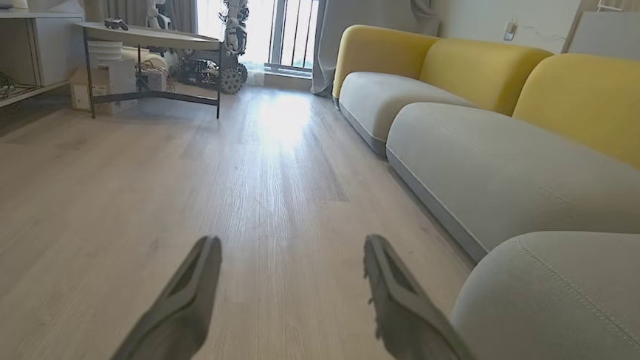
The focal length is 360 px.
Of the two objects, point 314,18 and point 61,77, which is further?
point 314,18

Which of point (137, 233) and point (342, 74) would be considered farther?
point (342, 74)

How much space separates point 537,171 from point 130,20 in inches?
126.94

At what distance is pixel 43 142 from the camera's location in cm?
151.6

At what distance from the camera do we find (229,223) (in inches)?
44.49

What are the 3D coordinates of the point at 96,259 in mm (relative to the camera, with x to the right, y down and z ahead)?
(-565, 200, 871)

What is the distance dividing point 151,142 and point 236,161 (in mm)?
441

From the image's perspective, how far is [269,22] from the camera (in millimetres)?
3643

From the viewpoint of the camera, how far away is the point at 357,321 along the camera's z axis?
823 mm

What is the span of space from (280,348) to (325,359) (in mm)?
92

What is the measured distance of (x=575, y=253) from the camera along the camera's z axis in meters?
0.55

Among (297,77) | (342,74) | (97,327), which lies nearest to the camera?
(97,327)

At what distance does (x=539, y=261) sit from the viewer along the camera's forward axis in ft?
1.81

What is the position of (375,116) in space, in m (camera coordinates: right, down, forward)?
(0.292, -0.336, 1.988)

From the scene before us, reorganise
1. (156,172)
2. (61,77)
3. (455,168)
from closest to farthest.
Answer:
(455,168) → (156,172) → (61,77)

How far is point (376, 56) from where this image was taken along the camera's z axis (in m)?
2.87

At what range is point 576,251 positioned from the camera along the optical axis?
0.55 meters

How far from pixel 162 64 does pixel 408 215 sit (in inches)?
89.47

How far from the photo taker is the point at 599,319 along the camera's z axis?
44.2 centimetres

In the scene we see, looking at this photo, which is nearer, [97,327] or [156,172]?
[97,327]

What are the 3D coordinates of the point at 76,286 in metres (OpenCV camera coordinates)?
(-0.553, 0.241, 0.773)

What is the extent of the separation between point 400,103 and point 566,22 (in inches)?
38.73

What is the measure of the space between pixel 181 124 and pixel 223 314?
60.47 inches
